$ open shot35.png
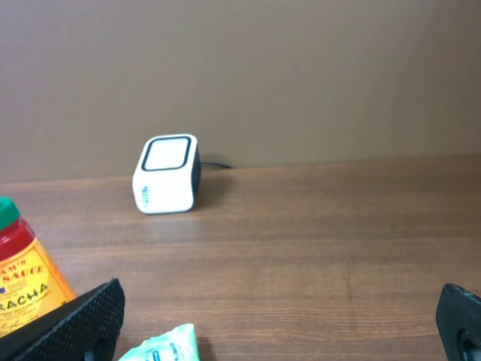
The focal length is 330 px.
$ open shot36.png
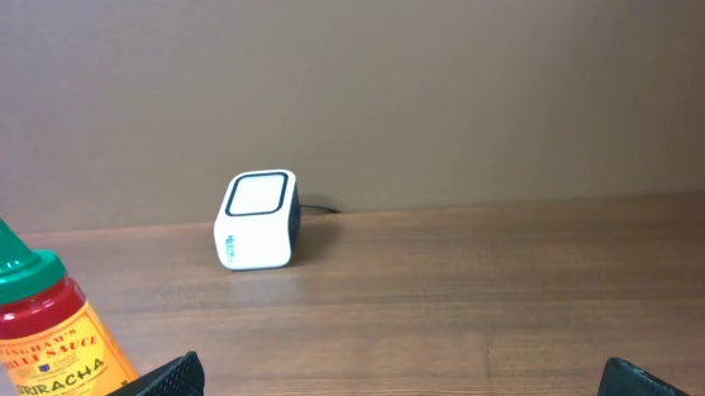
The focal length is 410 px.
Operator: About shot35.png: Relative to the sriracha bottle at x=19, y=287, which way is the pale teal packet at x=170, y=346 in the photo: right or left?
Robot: right
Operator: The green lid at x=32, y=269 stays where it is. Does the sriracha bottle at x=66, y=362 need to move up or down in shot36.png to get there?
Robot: up
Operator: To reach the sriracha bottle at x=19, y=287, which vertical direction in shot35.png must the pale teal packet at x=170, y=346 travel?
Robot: up
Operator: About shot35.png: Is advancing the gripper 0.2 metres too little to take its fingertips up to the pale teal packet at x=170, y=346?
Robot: no
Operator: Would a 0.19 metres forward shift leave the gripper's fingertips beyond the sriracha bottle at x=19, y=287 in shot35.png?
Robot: yes
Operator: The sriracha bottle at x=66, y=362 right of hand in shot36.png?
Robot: no
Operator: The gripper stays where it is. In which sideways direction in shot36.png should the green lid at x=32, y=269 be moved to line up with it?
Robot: right
